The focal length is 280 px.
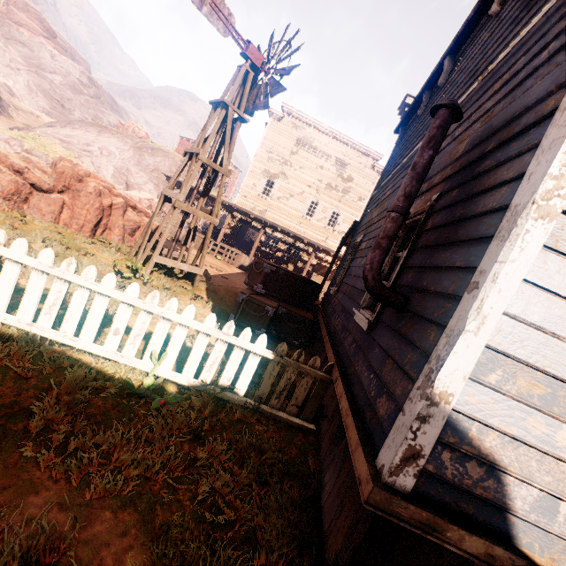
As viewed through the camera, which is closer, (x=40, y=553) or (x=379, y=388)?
(x=40, y=553)

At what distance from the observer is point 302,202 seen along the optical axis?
77.0 ft

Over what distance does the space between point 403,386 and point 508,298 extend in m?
0.89

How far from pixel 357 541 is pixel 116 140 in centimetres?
4181

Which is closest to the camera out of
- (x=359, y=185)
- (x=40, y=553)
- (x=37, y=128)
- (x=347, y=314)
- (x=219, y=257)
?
(x=40, y=553)

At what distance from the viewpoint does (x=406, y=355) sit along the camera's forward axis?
7.23 feet

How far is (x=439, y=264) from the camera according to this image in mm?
2338

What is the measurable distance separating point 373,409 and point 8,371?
3.48 m

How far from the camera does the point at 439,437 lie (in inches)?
67.4

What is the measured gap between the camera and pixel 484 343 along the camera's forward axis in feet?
5.38

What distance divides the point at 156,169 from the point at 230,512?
37890 mm

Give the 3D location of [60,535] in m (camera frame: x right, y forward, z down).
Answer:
(-1.24, 1.58, 1.41)

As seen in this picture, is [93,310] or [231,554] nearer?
[231,554]

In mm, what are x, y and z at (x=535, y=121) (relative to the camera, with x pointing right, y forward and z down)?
(1702, 1907, -1088)

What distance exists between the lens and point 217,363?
3711mm

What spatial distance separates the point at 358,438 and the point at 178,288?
6917 mm

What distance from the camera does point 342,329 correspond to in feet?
15.6

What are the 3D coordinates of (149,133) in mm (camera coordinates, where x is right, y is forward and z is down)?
(-35215, 74875, -39426)

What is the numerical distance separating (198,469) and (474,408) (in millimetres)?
2328

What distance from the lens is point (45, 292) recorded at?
4.86m

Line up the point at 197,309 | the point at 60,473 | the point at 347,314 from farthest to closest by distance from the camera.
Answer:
the point at 197,309, the point at 347,314, the point at 60,473

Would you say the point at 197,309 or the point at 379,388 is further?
the point at 197,309

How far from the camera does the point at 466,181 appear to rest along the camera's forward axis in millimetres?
2576
